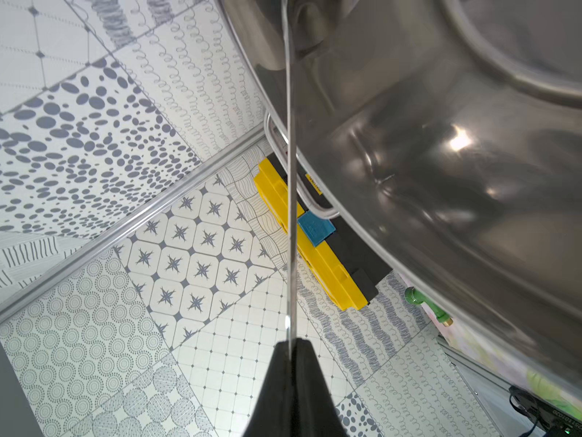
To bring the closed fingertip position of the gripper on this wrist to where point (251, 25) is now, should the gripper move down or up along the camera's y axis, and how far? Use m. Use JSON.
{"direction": "up", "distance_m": 0.165}

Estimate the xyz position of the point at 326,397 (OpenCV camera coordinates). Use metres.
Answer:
(0.010, 0.046, 0.069)

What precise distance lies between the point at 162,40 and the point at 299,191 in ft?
1.002

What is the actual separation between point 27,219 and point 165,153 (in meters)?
0.263

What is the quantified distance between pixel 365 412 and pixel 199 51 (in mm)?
843

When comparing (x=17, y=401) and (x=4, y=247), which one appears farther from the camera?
(x=17, y=401)

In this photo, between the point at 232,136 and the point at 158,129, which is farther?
the point at 232,136

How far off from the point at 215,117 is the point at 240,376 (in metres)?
0.608

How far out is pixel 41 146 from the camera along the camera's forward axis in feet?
1.145

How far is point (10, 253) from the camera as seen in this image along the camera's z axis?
0.492m

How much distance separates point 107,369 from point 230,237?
0.438 m

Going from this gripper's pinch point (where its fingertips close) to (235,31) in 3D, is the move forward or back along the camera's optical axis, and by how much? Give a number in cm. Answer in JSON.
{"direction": "forward", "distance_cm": 5.9}

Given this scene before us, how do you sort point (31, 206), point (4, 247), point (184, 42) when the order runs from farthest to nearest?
1. point (4, 247)
2. point (31, 206)
3. point (184, 42)

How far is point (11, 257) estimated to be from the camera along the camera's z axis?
504mm

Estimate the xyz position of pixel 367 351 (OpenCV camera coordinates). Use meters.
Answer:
(0.209, 0.337, 0.672)

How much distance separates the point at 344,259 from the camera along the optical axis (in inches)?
19.95

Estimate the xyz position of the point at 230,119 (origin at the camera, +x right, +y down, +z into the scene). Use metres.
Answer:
(-0.149, -0.225, 0.594)

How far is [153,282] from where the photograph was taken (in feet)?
2.194

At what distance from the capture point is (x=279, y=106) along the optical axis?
0.572ft

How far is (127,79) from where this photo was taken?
0.347 metres

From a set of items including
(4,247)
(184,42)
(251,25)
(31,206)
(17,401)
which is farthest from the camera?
(17,401)

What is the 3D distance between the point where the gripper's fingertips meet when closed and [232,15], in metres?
0.180

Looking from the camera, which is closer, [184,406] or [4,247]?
[4,247]

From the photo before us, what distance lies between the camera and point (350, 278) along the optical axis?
1.628 ft

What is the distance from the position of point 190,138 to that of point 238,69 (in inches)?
7.15

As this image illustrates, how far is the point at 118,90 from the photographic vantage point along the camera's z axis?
0.352 metres

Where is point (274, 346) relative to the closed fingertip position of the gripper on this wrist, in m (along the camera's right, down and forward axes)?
(-0.046, 0.271, 0.566)
